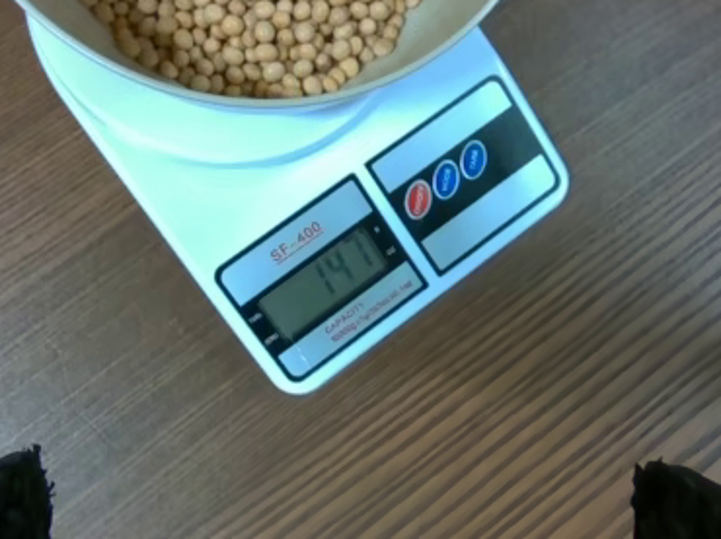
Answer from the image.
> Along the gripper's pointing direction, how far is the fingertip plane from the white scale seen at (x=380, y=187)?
17.0 centimetres
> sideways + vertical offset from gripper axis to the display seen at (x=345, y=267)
Left by 0.4 centimetres; down by 3.9 centimetres
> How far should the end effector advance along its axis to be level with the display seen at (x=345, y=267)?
15.6 centimetres
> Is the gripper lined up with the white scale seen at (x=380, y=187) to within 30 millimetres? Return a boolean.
True
